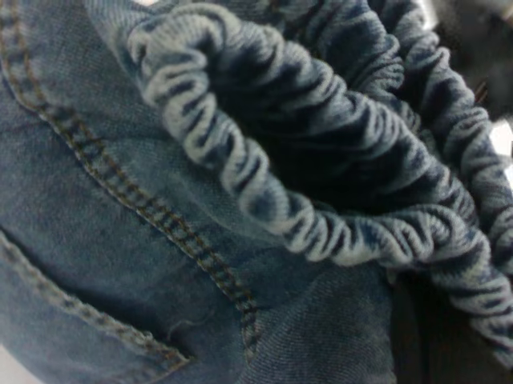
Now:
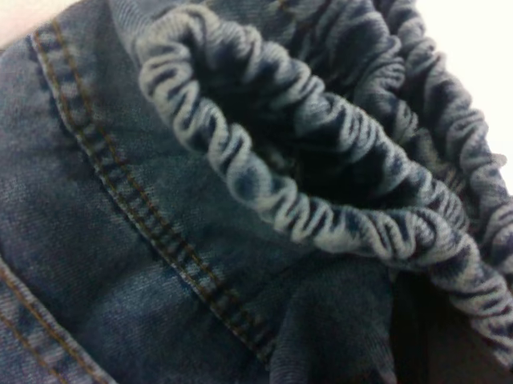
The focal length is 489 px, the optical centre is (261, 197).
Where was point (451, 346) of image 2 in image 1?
on the gripper
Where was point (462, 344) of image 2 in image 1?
on the gripper
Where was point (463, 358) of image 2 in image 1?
on the gripper
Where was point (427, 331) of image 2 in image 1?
on the gripper
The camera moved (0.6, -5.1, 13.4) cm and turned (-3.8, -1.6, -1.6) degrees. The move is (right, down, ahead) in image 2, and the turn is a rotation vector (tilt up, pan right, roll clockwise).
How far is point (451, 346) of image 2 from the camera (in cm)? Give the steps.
In image 1: it moves with the camera, so can't triangulate
Estimated depth: about 9.2 cm
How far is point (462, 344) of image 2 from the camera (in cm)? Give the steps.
In image 1: it moves with the camera, so can't triangulate
Estimated depth: about 9.3 cm
